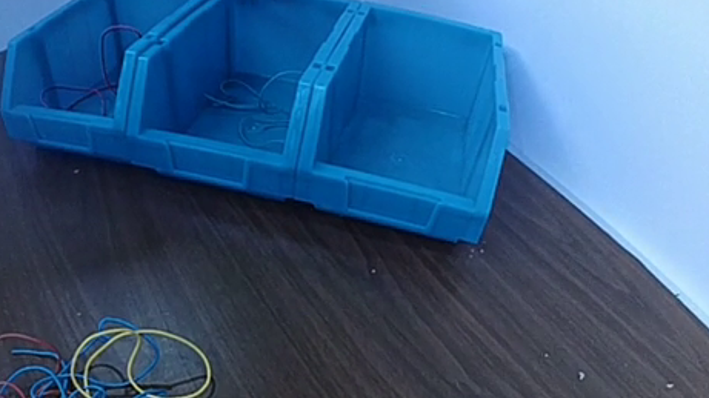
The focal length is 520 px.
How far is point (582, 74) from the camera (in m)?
0.465
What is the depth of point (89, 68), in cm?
53.2
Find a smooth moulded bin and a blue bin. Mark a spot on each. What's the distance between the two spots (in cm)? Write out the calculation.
Smooth moulded bin: at (68, 68), depth ≈ 49.4 cm
Blue bin: at (409, 122), depth ≈ 55.5 cm
Offset in the image plane ≈ 37.5 cm
Depth offset = 55.5 - 49.4 = 6.1 cm
Total distance = √(offset in the image plane² + depth offset²) = √(37.5² + 6.1²) = 38.0 cm
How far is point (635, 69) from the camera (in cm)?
41.2
